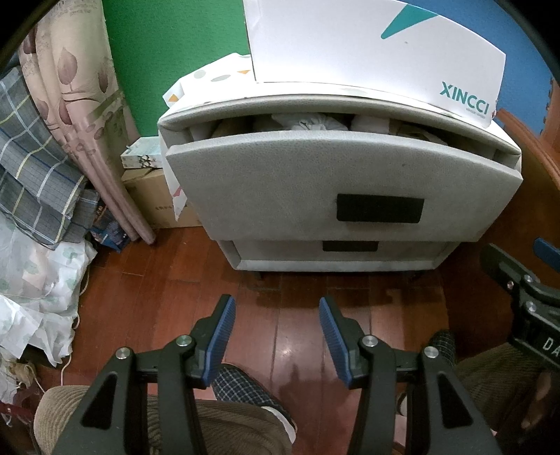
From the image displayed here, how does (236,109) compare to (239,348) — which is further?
(239,348)

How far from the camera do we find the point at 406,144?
0.152 meters

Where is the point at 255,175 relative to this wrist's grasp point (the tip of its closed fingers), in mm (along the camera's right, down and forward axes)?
(-21, -99, 74)

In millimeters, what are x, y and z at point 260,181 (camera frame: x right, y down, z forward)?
(-16, -59, 210)

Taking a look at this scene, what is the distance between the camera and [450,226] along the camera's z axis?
0.729 ft

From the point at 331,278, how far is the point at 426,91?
491 millimetres

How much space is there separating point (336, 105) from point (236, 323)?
516 millimetres

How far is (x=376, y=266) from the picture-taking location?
41.8cm

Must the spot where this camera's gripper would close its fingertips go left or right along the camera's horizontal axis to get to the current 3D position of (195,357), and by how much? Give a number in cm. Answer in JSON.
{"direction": "left", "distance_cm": 3.1}

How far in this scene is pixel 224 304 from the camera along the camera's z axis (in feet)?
0.327

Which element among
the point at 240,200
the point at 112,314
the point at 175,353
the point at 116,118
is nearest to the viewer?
the point at 175,353

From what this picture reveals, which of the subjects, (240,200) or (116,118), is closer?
(240,200)

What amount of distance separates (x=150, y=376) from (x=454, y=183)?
28.7 centimetres

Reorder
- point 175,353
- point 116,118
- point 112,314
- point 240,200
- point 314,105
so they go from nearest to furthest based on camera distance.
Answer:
1. point 175,353
2. point 314,105
3. point 240,200
4. point 116,118
5. point 112,314

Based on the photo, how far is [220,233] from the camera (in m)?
0.298

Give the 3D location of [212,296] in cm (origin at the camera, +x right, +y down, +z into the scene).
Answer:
(-17.8, 15.6, 56.6)

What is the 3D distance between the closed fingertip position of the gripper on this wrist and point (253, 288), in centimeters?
45.4

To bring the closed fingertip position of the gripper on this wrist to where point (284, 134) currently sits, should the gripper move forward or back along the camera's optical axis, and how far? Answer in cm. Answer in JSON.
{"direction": "forward", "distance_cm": 4.1}

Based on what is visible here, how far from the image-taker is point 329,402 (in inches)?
15.24

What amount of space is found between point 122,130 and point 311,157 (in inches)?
26.43

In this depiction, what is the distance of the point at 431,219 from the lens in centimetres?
21.9

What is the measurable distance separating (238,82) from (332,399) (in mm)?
626

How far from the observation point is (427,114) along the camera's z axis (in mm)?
158

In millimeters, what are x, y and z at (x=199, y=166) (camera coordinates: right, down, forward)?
(-78, -75, 198)

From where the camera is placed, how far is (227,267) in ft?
2.011

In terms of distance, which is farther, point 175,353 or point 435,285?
point 435,285

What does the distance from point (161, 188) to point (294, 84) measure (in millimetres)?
511
